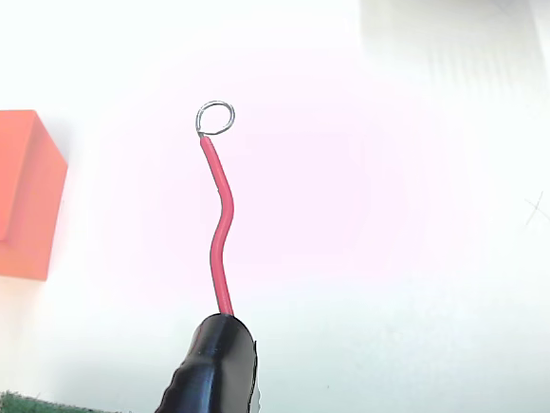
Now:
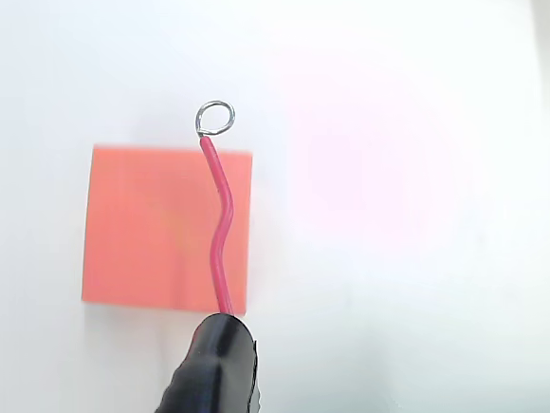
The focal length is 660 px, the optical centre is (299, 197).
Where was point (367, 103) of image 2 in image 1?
[178, 94]
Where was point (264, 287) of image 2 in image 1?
[66, 249]
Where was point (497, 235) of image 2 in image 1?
[299, 203]
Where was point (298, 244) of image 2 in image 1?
[99, 212]
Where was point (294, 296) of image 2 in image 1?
[91, 258]
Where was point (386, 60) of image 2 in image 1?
[201, 58]
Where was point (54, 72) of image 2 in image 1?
out of view
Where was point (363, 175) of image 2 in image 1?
[165, 152]
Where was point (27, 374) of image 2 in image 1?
out of view
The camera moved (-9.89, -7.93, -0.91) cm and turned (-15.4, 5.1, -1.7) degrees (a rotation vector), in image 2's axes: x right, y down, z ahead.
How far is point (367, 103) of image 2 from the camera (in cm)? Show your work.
Same point in image 1: (178, 94)
Lens distortion: small
Without the rotation = (178, 94) rotated by (15.4, -5.1, 1.7) degrees = (109, -110)
Disparity in x = 109 - 367 = -258 px
Pixels from centre = 109 - 299 = -190 px
Depth = (focal length * move right - pixels from centre * move ahead) / disparity = (660 * (-9.89) - (-190) * (-0.91)) / (-258) = (-6527.4 - 172.9) / (-258) = -6700.3 / (-258) = 26.0 cm
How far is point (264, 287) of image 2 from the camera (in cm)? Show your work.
Same point in image 1: (66, 249)
Lens distortion: too large to triangulate
Depth by eye ~ 23.8 cm
